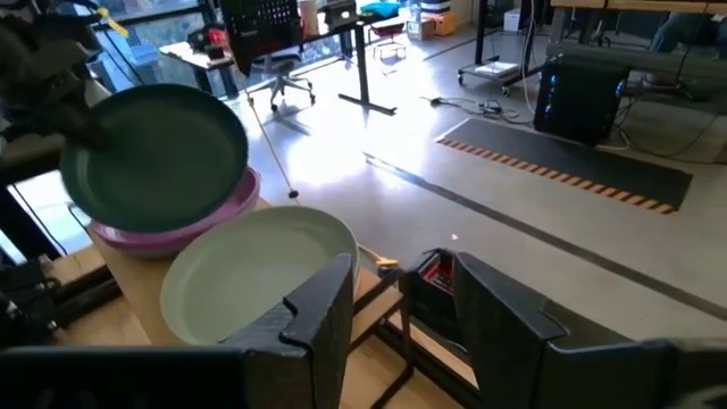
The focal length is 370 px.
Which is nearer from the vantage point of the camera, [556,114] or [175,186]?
[175,186]

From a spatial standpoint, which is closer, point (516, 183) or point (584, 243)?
point (584, 243)

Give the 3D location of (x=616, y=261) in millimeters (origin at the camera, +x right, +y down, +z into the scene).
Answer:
(1141, 261, 1689)

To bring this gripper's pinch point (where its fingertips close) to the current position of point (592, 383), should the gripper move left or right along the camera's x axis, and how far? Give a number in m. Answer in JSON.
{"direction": "right", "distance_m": 0.020}

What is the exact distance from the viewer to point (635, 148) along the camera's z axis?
2480mm

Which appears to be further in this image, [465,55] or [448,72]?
[465,55]

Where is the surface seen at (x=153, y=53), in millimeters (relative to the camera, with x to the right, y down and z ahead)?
(-2049, -1438, 3457)

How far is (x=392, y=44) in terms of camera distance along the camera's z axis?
5056 millimetres

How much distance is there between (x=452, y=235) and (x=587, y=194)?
876mm

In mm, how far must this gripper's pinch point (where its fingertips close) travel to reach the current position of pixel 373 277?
276

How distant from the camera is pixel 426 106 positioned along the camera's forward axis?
11.034 feet

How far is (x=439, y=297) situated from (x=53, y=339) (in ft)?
3.006

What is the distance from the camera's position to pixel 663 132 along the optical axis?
2614 millimetres

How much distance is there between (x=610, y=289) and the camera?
5.148ft

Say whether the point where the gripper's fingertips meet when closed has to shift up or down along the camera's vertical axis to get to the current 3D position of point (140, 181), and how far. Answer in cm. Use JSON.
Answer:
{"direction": "up", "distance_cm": 4.7}

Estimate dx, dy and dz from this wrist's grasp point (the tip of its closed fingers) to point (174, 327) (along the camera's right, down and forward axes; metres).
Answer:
(-0.174, 0.084, 0.195)

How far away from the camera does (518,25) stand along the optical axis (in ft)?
15.534

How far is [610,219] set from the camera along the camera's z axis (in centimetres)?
192.0

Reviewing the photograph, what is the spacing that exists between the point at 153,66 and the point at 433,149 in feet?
9.029

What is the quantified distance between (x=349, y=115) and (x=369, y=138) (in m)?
0.525

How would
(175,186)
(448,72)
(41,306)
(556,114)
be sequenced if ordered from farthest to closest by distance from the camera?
(448,72) > (556,114) > (41,306) > (175,186)

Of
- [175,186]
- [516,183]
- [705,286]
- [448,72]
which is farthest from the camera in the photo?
[448,72]

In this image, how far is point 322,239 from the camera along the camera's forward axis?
39.8cm

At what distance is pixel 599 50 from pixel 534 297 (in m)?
3.074

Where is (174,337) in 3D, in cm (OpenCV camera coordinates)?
(-18.2, 12.4, 34.0)

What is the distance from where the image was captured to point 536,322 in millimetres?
65

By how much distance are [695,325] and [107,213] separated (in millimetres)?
1894
